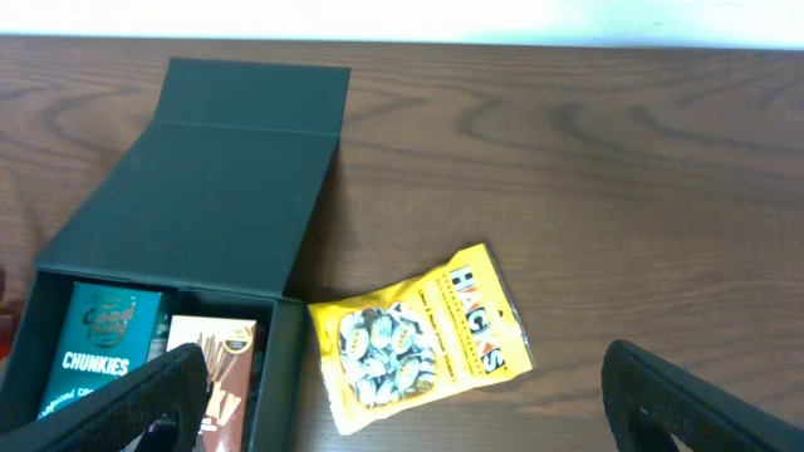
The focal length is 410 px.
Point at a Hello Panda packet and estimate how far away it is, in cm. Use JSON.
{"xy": [422, 339], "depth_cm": 33.5}
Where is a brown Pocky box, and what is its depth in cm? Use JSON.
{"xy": [221, 337], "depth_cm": 34.0}
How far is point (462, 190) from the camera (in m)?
0.387
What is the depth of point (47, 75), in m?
0.451
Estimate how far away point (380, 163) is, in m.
0.399
